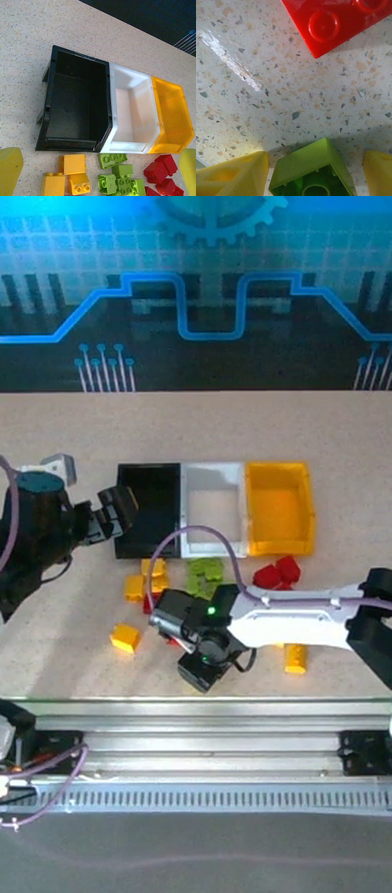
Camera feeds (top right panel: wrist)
What lateral and vertical jog brings the TCP onto the line toward the red brick @ (339, 20) in millimeters?
right 7 mm and up 72 mm
Give the distance from the end effector fingertips to the lone green brick @ (308, 171). [millimeters]
approx. 23 mm
